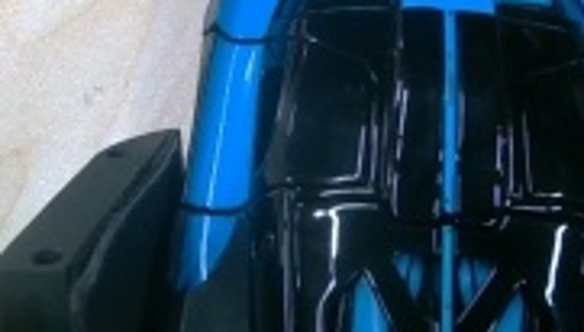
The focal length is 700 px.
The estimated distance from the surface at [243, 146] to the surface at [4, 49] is 6.6 centimetres.
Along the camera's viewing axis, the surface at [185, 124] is 11.9 centimetres out.
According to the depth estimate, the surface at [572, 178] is 7.1 centimetres from the camera.
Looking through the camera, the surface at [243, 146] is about 8.2 centimetres away.
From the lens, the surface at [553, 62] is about 7.6 centimetres away.
